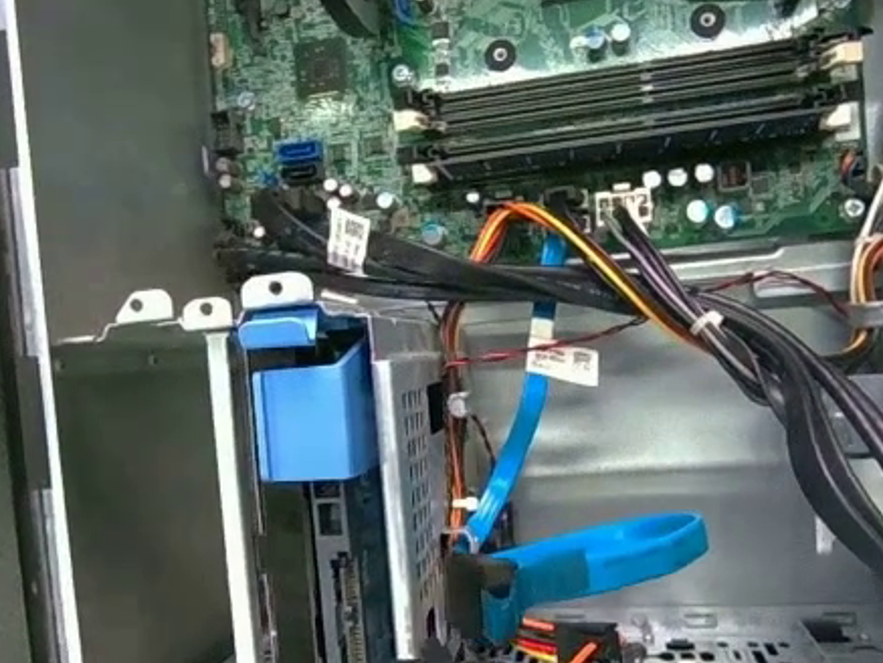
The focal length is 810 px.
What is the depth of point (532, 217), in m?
0.269
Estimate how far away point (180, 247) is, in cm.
29.4
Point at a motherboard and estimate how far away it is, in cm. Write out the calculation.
Position in the image: (433, 57)
Opposite edges: (213, 73), (861, 73)
Span in the image = 861 - 213 = 648 px
Real span ≈ 24.4 cm
Depth = focal length · real span / span in the image = 810 · 24.4 / 648 = 30.5 cm
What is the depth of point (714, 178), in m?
0.287
